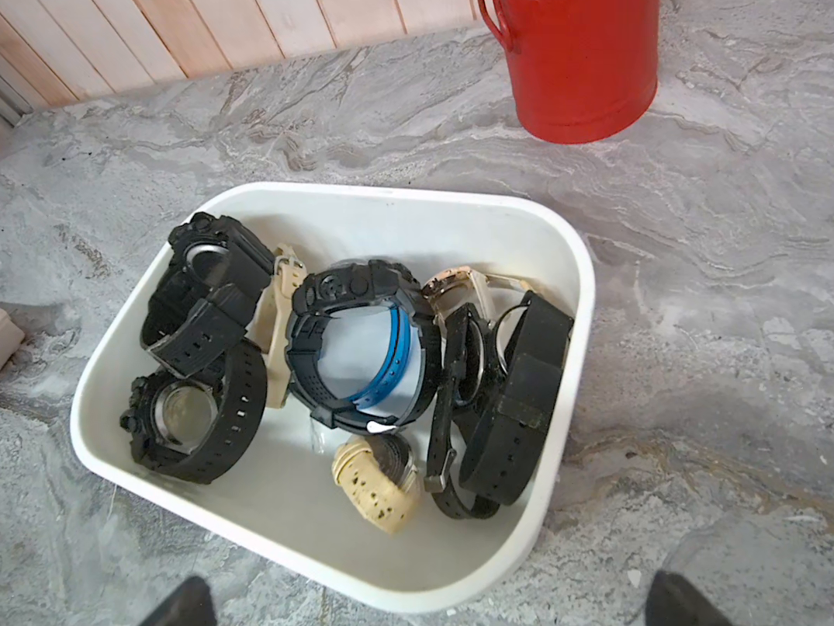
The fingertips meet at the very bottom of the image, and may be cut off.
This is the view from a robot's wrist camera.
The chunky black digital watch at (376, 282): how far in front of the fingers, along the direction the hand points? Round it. 17cm
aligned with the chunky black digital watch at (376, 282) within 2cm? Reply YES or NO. NO
